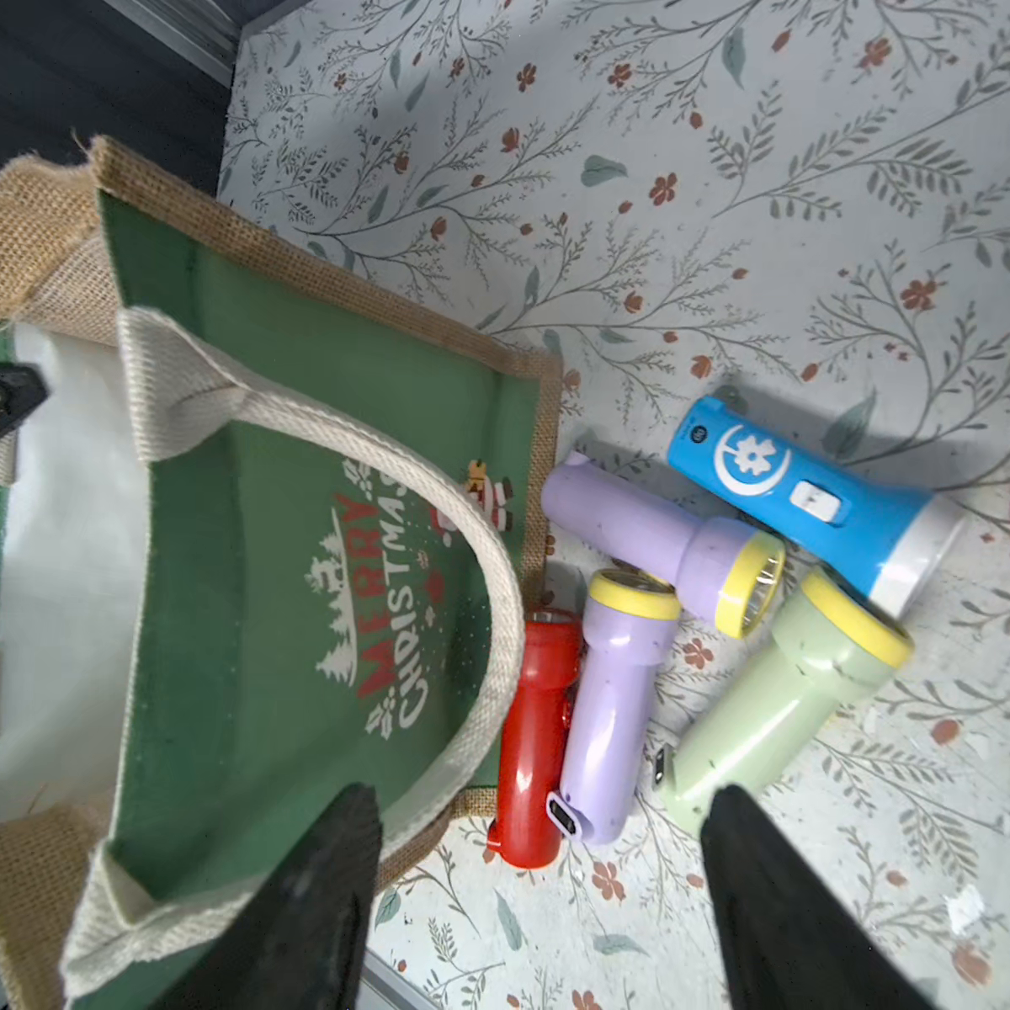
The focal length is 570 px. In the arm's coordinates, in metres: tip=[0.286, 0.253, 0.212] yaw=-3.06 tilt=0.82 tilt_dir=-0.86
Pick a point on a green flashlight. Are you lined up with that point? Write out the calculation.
Green flashlight: pixel (780, 699)
Spot straight below the gripper: (763, 694)
Offset right in the picture ~ 0.006 m
Offset up in the picture ~ 0.000 m
Picture right, in the arm's axes = (cos(yaw), sin(yaw)) = (cos(-3.06), sin(-3.06)) = (-0.997, -0.082)
Picture up, in the arm's axes = (-sin(yaw), cos(yaw)) = (0.082, -0.997)
Move = offset right * picture right + offset up * picture up = 0.006 * (-0.997, -0.082) + 0.000 * (0.082, -0.997) = (-0.006, 0.000) m
Target = tip + move = (0.286, 0.253) + (-0.006, 0.000) = (0.280, 0.253) m
Length of the move = sqrt((-0.006)**2 + 0.000**2) = 0.006 m
Lined up (within 0.02 m)? 0.006 < 0.02, so yes
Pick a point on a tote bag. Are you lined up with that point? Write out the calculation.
Tote bag: pixel (289, 569)
Spot straight below the gripper: (763, 694)
Offset right in the picture ~ -0.115 m
Offset up in the picture ~ 0.043 m
Picture right, in the arm's axes = (cos(yaw), sin(yaw)) = (cos(-3.06), sin(-3.06)) = (-0.997, -0.082)
Picture up, in the arm's axes = (-sin(yaw), cos(yaw)) = (0.082, -0.997)
Move = offset right * picture right + offset up * picture up = -0.115 * (-0.997, -0.082) + 0.043 * (0.082, -0.997) = (0.118, -0.033) m
Target = tip + move = (0.286, 0.253) + (0.118, -0.033) = (0.404, 0.220) m
Length of the move = sqrt(0.118**2 + (-0.033)**2) = 0.123 m
Lined up (within 0.02 m)? 0.123 >= 0.02, so no
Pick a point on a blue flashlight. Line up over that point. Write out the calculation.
Blue flashlight: pixel (805, 499)
Spot straight below the gripper: (763, 694)
Offset right in the picture ~ 0.021 m
Offset up in the picture ~ 0.073 m
Picture right, in the arm's axes = (cos(yaw), sin(yaw)) = (cos(-3.06), sin(-3.06)) = (-0.997, -0.082)
Picture up, in the arm's axes = (-sin(yaw), cos(yaw)) = (0.082, -0.997)
Move = offset right * picture right + offset up * picture up = 0.021 * (-0.997, -0.082) + 0.073 * (0.082, -0.997) = (-0.015, -0.075) m
Target = tip + move = (0.286, 0.253) + (-0.015, -0.075) = (0.271, 0.178) m
Length of the move = sqrt((-0.015)**2 + (-0.075)**2) = 0.076 m
Already lined up (within 0.02 m)? 0.076 >= 0.02, so no
